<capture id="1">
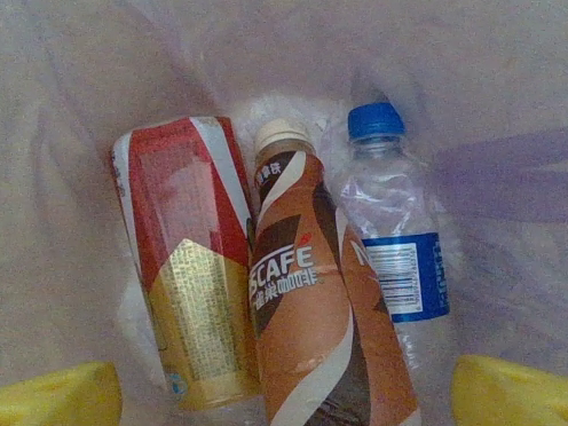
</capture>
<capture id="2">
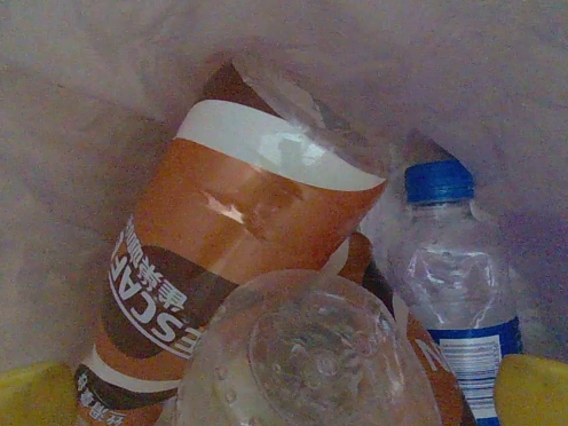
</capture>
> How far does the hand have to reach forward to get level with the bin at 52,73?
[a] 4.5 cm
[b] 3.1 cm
[b]
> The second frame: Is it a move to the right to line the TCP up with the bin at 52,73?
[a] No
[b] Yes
[a]
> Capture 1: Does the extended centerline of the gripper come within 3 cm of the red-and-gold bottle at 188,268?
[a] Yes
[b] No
[b]
